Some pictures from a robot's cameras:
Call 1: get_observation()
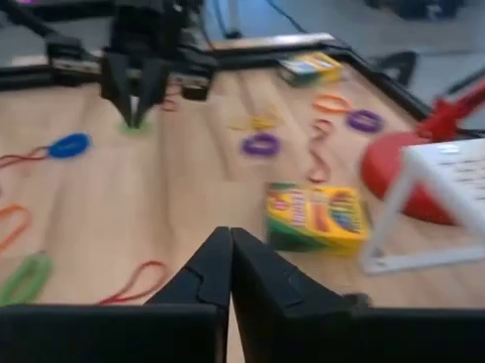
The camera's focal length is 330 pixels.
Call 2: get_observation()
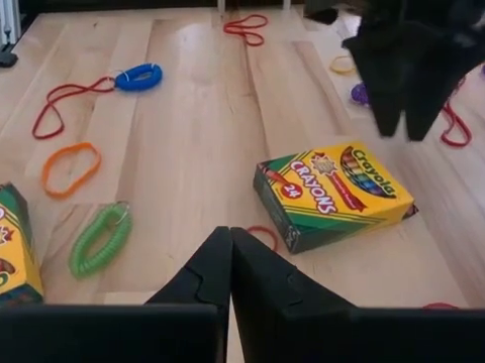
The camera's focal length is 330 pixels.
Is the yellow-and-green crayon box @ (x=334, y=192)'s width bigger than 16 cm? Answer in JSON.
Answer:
{"result": false}
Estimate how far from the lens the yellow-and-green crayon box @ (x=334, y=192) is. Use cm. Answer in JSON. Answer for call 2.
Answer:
{"result_cm": 24.5}
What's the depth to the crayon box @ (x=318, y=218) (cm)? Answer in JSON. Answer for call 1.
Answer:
{"result_cm": 32.1}
